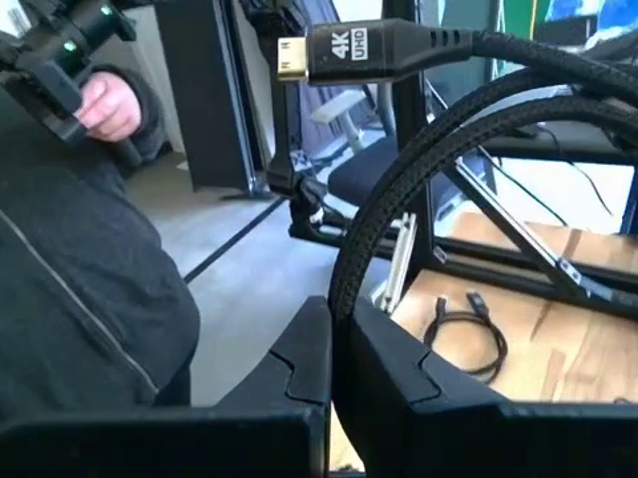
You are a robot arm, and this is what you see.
i need the depth for point (180, 98)
Answer in metres. No need to be exact.
It's 2.96 m away.
From the camera, how far is point (246, 193) (metres)? No need to be exact.
I'd say 3.08 m.
Can you tell how far point (580, 356) is from the camera (metres)? No need to be exact.
It's about 0.54 m away.
Of point (180, 182) and point (553, 243), is the latter farther from the camera? (yes/no)
No.
Identify the one closer to the camera: point (463, 174) or point (326, 343).
Point (326, 343) sits closer.
Not the pixel distance, the real one: how far is point (326, 343) from point (180, 182) (metres)? No need to be exact.
Looks like 3.66 m.
dist point (463, 174) to point (580, 356) (metres)? No need to be exact.
Around 0.27 m, point to point.
